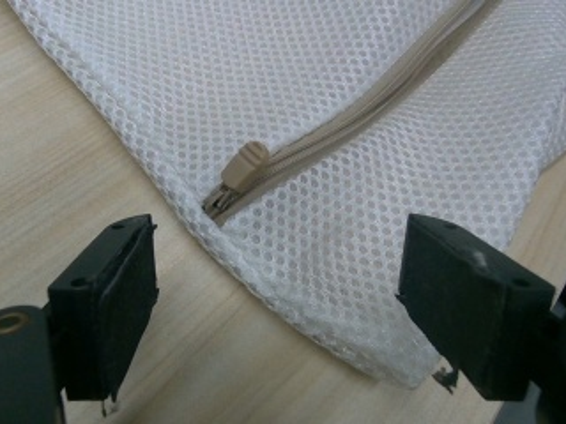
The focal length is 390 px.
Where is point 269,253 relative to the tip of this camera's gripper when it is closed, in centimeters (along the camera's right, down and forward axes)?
(-0.4, 0.6, 1.1)

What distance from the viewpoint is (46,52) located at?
0.140 m

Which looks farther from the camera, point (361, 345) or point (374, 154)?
point (374, 154)

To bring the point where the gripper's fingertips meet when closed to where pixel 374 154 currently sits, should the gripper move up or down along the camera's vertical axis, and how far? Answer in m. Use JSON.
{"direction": "up", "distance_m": 0.029}

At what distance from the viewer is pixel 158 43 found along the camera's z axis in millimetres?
153

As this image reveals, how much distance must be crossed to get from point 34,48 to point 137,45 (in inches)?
1.53

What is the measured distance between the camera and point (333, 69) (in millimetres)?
165

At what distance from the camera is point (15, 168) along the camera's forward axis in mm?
118

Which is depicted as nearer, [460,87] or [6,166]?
[6,166]

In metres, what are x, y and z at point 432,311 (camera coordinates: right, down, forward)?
(0.032, 0.022, 0.086)

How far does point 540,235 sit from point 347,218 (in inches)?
3.16

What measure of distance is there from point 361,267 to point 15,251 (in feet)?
0.353

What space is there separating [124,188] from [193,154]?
27 millimetres

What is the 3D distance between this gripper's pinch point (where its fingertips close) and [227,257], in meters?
0.020

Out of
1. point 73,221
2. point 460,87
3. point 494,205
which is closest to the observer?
point 73,221

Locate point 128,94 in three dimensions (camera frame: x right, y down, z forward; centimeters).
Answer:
(-5.8, -4.4, 13.9)

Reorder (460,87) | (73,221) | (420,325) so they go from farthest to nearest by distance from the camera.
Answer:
(460,87), (73,221), (420,325)

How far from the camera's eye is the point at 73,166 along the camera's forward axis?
12.4 cm

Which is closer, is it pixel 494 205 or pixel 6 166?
pixel 6 166

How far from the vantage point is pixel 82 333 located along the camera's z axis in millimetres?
62

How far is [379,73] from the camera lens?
0.167 m

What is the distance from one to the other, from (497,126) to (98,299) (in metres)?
0.162

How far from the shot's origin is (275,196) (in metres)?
0.131

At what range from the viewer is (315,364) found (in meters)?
0.116

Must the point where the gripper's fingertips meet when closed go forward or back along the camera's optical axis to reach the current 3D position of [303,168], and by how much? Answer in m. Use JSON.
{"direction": "forward", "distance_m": 0.025}

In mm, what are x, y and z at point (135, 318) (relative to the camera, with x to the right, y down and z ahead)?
(-32, 23, 80)

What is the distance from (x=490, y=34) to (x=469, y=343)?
0.168m
